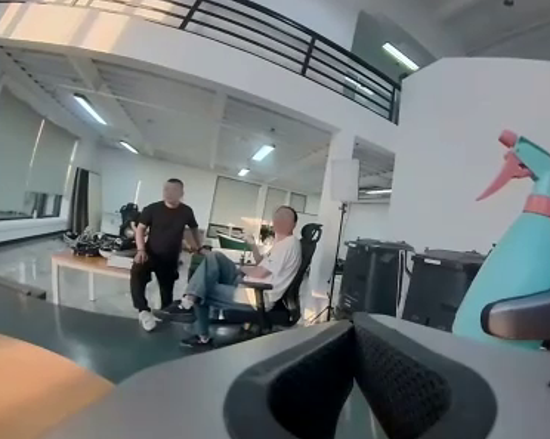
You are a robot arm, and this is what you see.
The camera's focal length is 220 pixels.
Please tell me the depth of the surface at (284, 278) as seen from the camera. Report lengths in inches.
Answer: Approximately 64.4 inches.
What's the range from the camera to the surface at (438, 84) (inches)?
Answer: Approximately 81.8 inches.
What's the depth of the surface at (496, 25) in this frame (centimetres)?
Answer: Approximately 198.1 centimetres.
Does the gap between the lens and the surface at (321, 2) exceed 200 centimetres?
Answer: Yes.
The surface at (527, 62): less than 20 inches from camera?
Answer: No.
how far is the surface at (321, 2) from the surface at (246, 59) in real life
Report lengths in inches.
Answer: Approximately 70.7 inches.
